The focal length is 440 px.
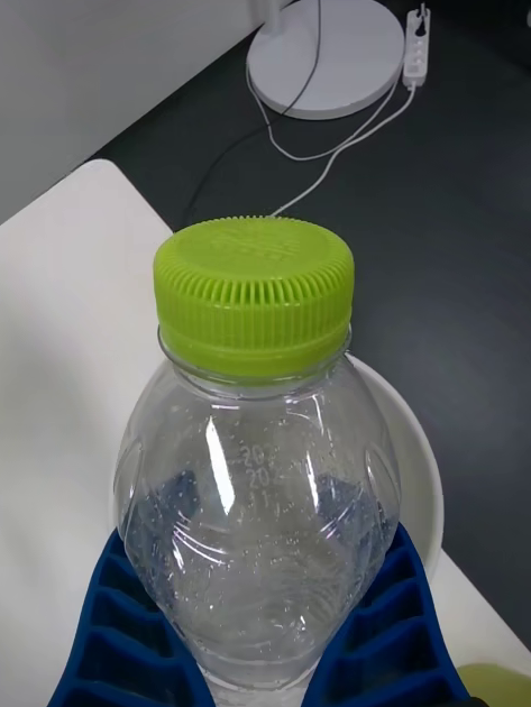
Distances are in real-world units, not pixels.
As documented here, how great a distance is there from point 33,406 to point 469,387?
1081 mm

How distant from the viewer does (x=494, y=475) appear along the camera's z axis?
3.723 ft

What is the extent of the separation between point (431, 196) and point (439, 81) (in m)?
0.49

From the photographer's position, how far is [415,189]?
143.4cm

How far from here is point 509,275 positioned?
4.276ft

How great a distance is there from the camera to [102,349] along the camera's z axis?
0.58 m

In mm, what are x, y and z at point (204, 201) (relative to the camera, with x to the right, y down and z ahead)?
(-210, -529, 1530)

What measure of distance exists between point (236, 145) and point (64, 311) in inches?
47.89

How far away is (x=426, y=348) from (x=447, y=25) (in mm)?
1284

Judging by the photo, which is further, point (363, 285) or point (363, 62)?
point (363, 62)

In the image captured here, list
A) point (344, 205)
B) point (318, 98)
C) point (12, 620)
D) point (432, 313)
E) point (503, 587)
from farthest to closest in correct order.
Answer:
point (318, 98), point (344, 205), point (432, 313), point (503, 587), point (12, 620)

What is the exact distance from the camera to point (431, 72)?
62.09 inches

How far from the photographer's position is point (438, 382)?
123.3 cm

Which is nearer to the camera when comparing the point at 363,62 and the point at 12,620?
the point at 12,620

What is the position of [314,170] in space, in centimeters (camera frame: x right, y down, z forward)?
(16.9, -62.8, 150.9)

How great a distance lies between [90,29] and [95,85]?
173mm

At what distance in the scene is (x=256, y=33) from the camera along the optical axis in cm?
176.2

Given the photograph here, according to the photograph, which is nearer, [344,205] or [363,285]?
[363,285]

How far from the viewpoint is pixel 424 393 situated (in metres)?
1.23

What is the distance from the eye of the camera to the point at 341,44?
161.9 centimetres

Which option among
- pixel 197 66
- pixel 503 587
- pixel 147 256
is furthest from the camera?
pixel 197 66

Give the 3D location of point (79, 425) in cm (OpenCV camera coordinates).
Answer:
(-23.5, 9.1, 55.1)

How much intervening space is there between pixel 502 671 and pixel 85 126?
181.8 cm
